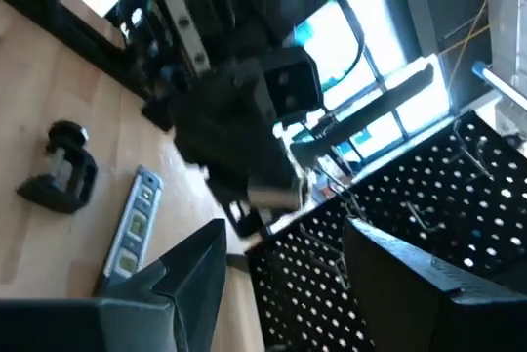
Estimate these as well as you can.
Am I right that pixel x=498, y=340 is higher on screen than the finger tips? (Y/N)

N.

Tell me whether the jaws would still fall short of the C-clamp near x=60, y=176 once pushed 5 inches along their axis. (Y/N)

Y

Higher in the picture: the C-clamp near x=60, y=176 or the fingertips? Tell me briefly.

The C-clamp near x=60, y=176 is higher in the picture.

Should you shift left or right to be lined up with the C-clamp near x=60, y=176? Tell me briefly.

The C-clamp near x=60, y=176? left.

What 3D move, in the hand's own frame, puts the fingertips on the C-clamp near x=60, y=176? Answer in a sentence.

Move the gripper 8.9 inches left, 2.6 inches down and 8.9 inches forward.

